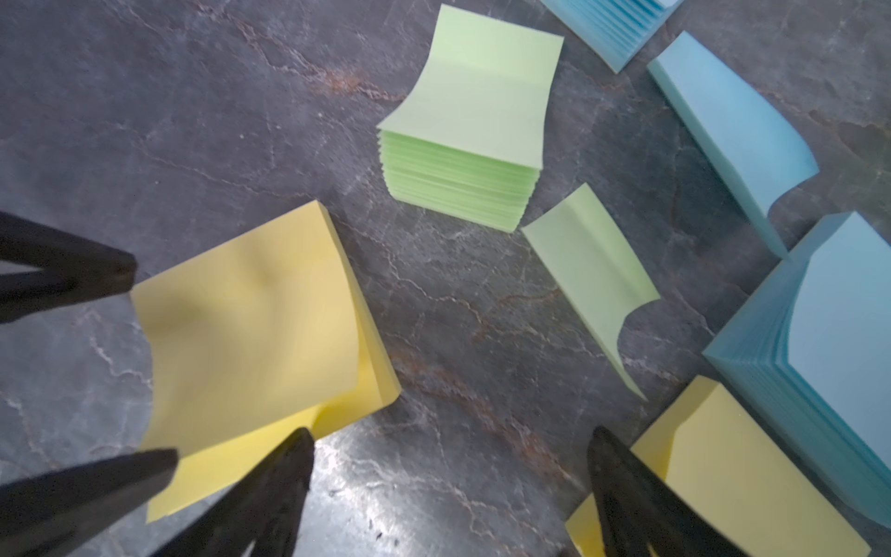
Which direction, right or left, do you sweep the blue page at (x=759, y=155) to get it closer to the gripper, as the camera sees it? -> left
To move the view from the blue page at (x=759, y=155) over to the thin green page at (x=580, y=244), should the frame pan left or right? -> left
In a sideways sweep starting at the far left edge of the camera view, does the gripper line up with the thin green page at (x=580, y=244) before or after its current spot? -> after
